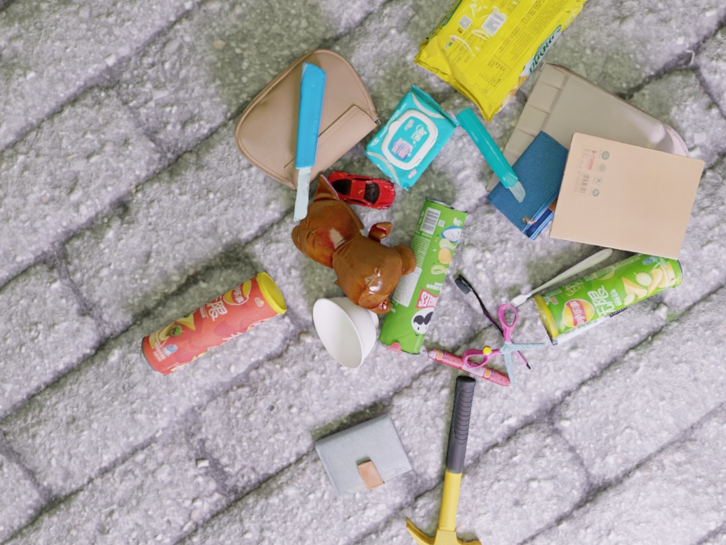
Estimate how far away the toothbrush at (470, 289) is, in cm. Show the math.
Opposite edges: (453, 277), (530, 366)
Real size parallel to the image plane ≈ 18.5 cm
Size in the image = √((530 − 453)² + (366 − 277)²) = 118 px
Focal length ≈ 690 px
Distance from the camera = focal length × real size ÷ size in the image = 690 × 18.5 ÷ 118 = 108.2 cm
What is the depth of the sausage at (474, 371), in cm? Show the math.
Opposite edges: (427, 351), (510, 382)
Real size parallel to the image plane ≈ 14.0 cm
Size in the image = √((510 − 427)² + (382 − 351)²) = 89 px
Distance from the camera = focal length × real size ÷ size in the image = 690 × 14.0 ÷ 89 = 108.5 cm
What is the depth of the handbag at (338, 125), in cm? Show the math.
Opposite edges: (245, 159), (353, 66)
Real size parallel to the image plane ≈ 20.9 cm
Size in the image = √((353 − 245)² + (159 − 66)²) = 143 px
Distance from the camera = focal length × real size ÷ size in the image = 690 × 20.9 ÷ 143 = 100.8 cm
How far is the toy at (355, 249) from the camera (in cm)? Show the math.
Opposite edges: (309, 204), (409, 273)
Real size parallel to the image plane ≈ 17.9 cm
Size in the image = √((409 − 309)² + (273 − 204)²) = 121 px
Distance from the camera = focal length × real size ÷ size in the image = 690 × 17.9 ÷ 121 = 102.1 cm
